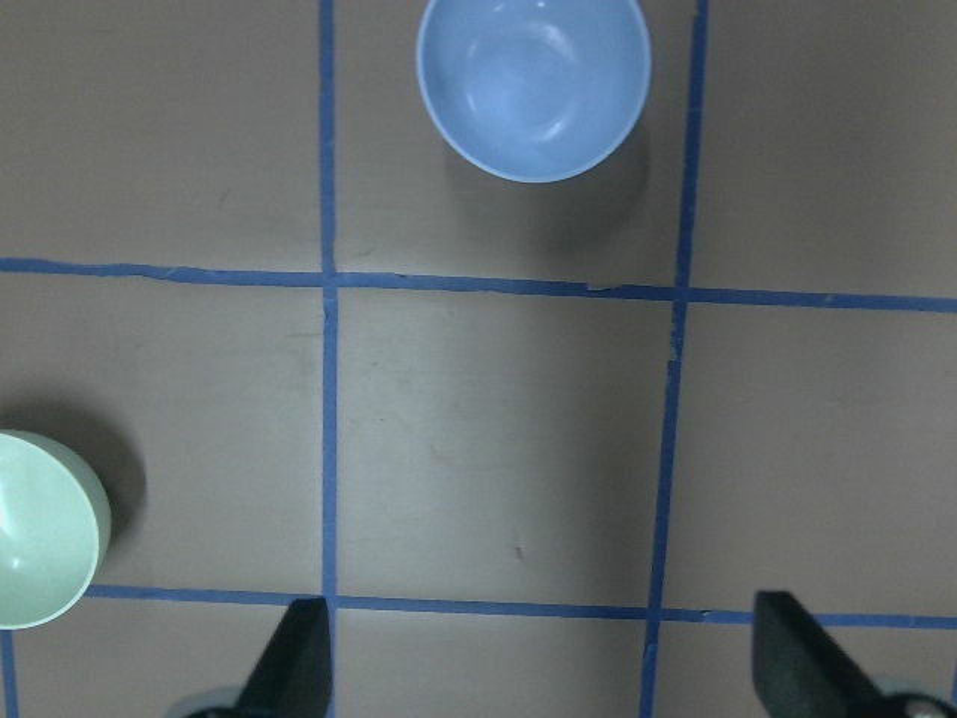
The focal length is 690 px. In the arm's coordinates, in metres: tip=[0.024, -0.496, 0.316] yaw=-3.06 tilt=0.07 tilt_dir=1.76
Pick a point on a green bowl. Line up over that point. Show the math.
Green bowl: at (54, 507)
Going straight down, the gripper lands at: (497, 362)
Offset right in the image ≈ -0.309 m
Offset up in the image ≈ -0.100 m
Image right, in the arm's axes = (cos(yaw), sin(yaw)) = (cos(-3.06), sin(-3.06)) = (-0.997, -0.082)
Image up, in the arm's axes = (-sin(yaw), cos(yaw)) = (0.082, -0.997)
Move = offset right · image right + offset up · image up = -0.309 · (-0.997, -0.082) + (-0.100) · (0.082, -0.997) = (0.300, 0.125) m
Target = tip + move = (0.024, -0.496) + (0.300, 0.125) = (0.324, -0.371) m
Length of the move = √(0.300² + 0.125²) = 0.325 m
Lined up to begin with (within 0.02 m)? 0.325 ≥ 0.02, so no
